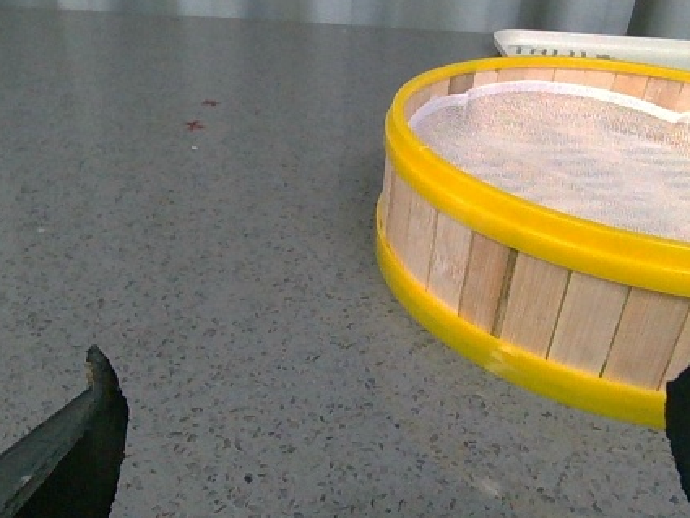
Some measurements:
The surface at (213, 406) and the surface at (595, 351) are 127 millimeters apart.
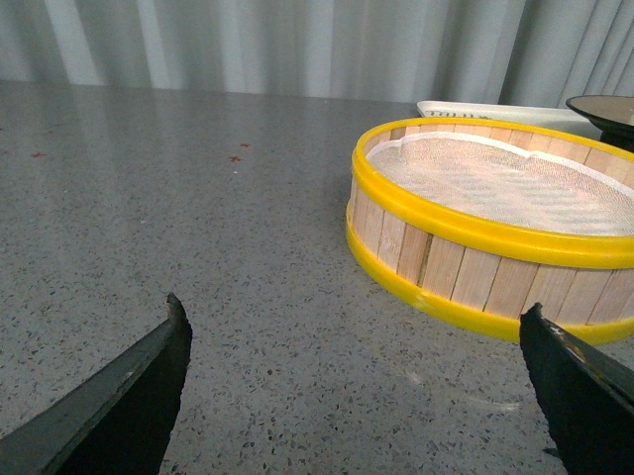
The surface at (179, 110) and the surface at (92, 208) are 341 millimeters apart.
